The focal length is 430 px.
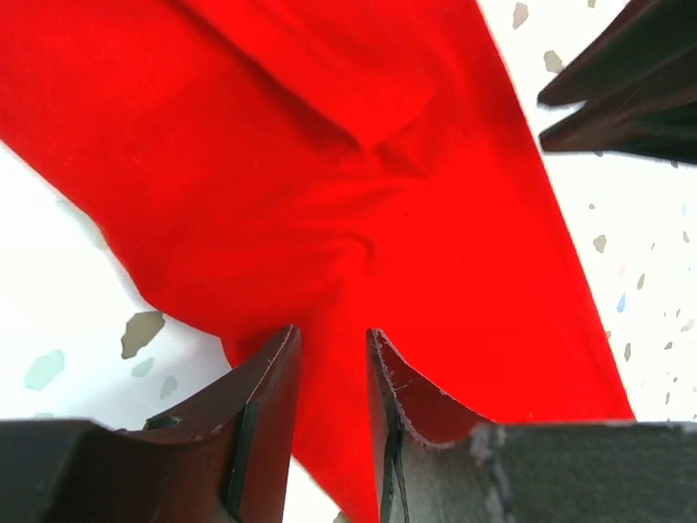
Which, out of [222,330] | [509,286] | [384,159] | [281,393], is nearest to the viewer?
[281,393]

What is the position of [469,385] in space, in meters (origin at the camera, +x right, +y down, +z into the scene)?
(0.063, 0.067, 0.235)

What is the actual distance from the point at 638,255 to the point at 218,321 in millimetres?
322

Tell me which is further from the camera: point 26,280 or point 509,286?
point 509,286

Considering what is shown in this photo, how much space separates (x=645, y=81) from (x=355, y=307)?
0.447 ft

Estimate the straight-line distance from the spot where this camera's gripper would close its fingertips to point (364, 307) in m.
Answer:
0.05

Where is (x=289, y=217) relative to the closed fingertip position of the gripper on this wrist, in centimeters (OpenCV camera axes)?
(-1.8, -4.3, 2.1)

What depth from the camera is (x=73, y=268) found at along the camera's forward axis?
13.6 cm

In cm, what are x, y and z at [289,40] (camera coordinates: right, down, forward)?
(-2.5, -8.4, 15.8)

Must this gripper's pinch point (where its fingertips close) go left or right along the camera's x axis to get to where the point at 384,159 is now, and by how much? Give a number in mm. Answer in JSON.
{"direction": "right", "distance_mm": 21}

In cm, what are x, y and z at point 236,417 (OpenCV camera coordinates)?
(-2.1, 2.7, 7.4)

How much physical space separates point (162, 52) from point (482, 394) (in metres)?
0.22

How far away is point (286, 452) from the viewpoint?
0.12 m

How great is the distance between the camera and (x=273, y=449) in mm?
97

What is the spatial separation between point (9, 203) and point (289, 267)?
92 millimetres

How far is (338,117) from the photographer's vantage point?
0.17 metres

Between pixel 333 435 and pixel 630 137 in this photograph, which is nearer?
pixel 630 137

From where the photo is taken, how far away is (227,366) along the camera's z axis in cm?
16.5

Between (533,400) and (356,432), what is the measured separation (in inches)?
5.01

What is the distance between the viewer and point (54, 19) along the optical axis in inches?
4.84

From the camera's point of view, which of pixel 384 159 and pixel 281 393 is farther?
pixel 384 159

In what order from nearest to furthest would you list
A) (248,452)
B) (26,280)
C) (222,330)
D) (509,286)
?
(248,452)
(26,280)
(222,330)
(509,286)

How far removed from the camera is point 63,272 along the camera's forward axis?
135 millimetres

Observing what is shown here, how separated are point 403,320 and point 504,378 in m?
0.08

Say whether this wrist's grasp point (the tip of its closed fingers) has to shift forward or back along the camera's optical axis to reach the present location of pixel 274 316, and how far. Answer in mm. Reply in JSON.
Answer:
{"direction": "forward", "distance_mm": 21}

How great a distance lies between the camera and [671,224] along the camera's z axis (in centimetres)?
35.4

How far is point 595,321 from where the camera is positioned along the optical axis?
0.28m
